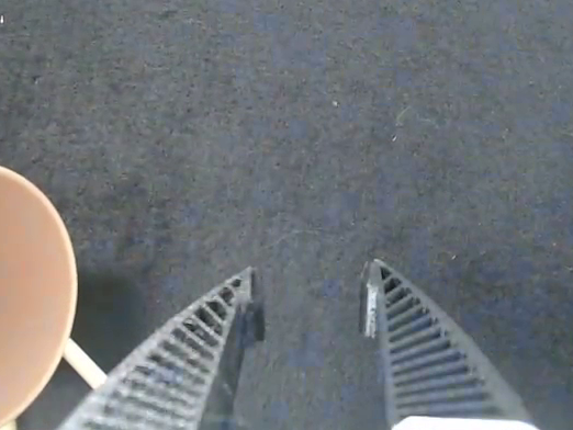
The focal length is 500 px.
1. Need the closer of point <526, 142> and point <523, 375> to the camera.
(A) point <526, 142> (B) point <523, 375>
B
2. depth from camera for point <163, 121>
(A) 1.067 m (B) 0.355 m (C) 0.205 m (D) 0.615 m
C
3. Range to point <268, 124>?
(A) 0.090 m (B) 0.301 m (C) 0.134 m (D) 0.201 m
D
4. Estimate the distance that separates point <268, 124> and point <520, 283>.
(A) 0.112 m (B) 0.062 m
A
